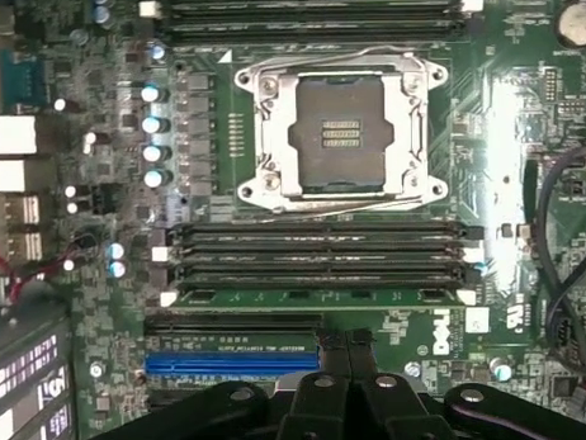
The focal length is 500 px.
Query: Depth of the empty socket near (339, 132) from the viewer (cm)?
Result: Somewhere near 24.2 cm.
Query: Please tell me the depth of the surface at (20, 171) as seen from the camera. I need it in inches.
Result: It's roughly 9.2 in from the lens.
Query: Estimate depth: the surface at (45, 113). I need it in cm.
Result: Approximately 25.5 cm.
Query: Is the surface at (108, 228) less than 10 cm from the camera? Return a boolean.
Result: False
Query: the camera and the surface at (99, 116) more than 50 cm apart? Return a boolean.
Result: False
